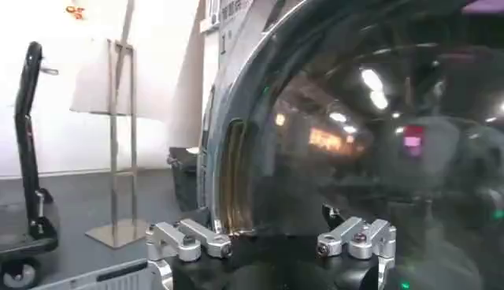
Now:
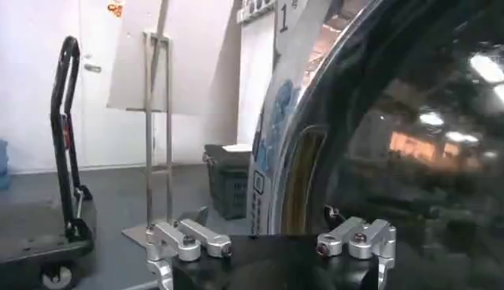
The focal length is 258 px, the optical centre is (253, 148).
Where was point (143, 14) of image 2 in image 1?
[108, 22]
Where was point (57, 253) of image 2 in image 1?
[20, 250]
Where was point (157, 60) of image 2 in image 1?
[122, 66]
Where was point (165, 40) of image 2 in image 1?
[130, 47]
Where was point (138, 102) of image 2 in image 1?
[103, 105]
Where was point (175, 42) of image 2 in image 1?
[138, 50]
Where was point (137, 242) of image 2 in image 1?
[101, 242]
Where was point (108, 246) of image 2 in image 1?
[71, 246]
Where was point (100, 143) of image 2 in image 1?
[59, 148]
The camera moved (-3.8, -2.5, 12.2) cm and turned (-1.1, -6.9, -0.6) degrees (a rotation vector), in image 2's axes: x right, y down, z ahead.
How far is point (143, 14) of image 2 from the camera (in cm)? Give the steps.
In image 1: (108, 22)
Lens distortion: small
With the camera's turn undone = (108, 22) rotated by (1.1, 6.9, 0.6) degrees = (147, 22)
Shift in y = 22 - 14 = 8 px, too small to triangulate
Estimated depth ≈ 123.0 cm
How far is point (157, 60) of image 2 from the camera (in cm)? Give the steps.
In image 1: (122, 66)
Lens distortion: small
With the camera's turn undone = (122, 66) rotated by (1.1, 6.9, 0.6) degrees = (159, 64)
Shift in y = 64 - 60 = 4 px, too small to triangulate
Estimated depth ≈ 133.1 cm
